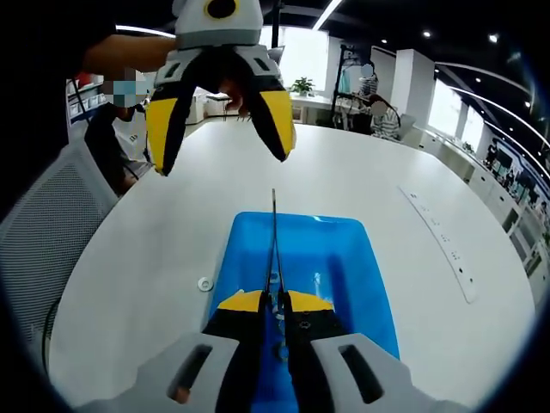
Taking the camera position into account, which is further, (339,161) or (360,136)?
(360,136)

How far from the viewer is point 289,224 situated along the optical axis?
170 mm

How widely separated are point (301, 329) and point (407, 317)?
15.7cm

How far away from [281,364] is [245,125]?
2.311 ft

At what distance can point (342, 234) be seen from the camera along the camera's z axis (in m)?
0.173

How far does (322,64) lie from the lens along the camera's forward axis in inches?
118.00

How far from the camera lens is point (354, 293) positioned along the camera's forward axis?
0.143 metres

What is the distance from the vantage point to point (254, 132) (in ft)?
1.829

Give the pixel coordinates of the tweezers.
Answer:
(274, 249)

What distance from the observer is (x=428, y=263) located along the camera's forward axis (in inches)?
7.20

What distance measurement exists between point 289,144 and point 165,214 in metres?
0.220

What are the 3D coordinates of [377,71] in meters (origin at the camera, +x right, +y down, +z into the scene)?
(2.338, -3.187, 2.768)

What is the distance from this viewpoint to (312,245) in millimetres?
184

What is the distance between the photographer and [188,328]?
0.399ft

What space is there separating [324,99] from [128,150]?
107.72 inches

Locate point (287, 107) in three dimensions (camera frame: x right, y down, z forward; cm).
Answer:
(0.7, -6.3, 9.9)

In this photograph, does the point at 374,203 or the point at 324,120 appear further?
the point at 324,120
